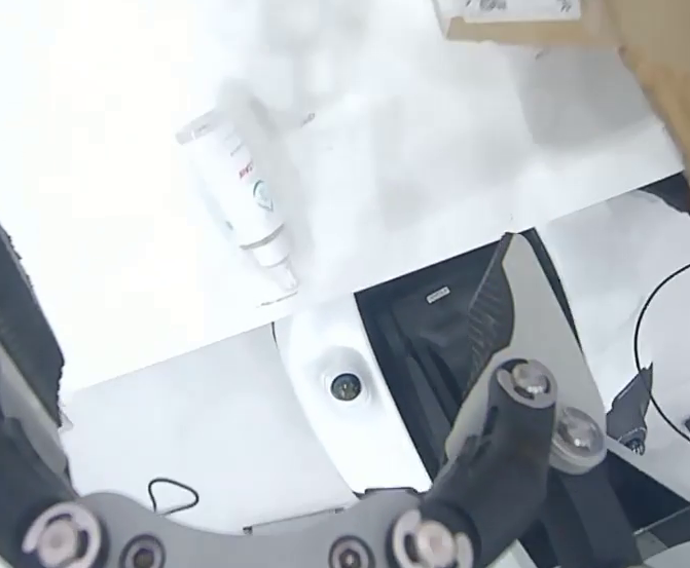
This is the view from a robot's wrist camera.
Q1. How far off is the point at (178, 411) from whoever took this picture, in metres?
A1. About 1.195 metres

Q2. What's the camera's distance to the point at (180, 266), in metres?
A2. About 0.368 metres

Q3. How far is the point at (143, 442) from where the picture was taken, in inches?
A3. About 47.8 inches

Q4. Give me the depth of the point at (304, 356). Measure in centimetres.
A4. About 77.7 centimetres

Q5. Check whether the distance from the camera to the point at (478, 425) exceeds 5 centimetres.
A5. Yes

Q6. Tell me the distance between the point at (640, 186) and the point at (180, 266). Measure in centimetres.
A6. About 37.3 centimetres

